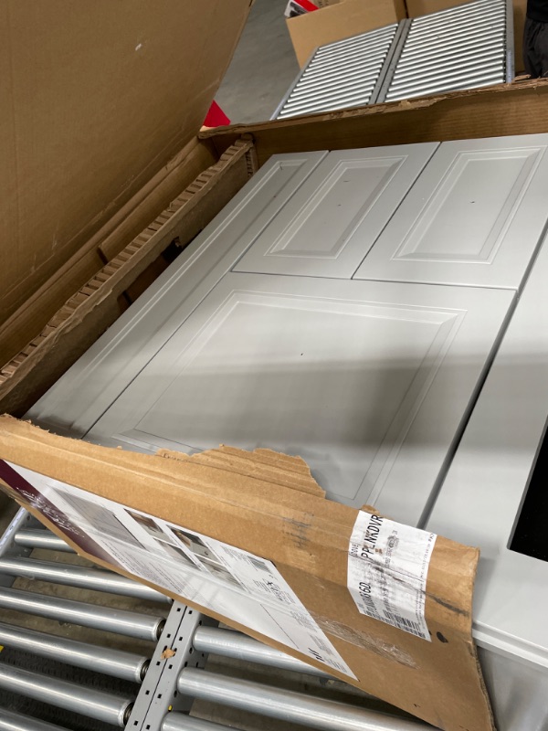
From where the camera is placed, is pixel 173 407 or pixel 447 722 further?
pixel 173 407

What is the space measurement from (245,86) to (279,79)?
29 centimetres

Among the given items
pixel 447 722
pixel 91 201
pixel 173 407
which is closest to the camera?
pixel 447 722

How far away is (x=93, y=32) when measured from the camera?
2.29 ft

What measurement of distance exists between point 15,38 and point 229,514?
55 cm

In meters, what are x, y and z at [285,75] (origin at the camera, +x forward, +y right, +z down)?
(3.61, 0.08, -1.95)

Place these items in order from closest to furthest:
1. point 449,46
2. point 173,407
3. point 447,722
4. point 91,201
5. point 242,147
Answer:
1. point 447,722
2. point 173,407
3. point 91,201
4. point 242,147
5. point 449,46

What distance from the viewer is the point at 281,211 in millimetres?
1123

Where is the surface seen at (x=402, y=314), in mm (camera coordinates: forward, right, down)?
(773, 185, -73)

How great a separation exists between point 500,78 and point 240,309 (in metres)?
1.08

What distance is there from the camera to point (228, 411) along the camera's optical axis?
2.52 feet

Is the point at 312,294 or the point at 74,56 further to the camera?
the point at 312,294

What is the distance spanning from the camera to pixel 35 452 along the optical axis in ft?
2.14

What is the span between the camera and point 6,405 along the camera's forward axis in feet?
3.05

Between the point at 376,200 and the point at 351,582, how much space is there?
2.47ft

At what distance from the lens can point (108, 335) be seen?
3.37ft

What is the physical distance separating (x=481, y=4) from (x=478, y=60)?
1.54 ft

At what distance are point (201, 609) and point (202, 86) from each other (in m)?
1.07

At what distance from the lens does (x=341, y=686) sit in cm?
108

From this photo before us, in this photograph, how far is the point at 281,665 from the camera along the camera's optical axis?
0.95m

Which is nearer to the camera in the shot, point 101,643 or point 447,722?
point 447,722

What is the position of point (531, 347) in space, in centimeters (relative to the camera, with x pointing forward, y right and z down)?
(65, 31, -2)

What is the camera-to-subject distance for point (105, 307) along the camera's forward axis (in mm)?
1071
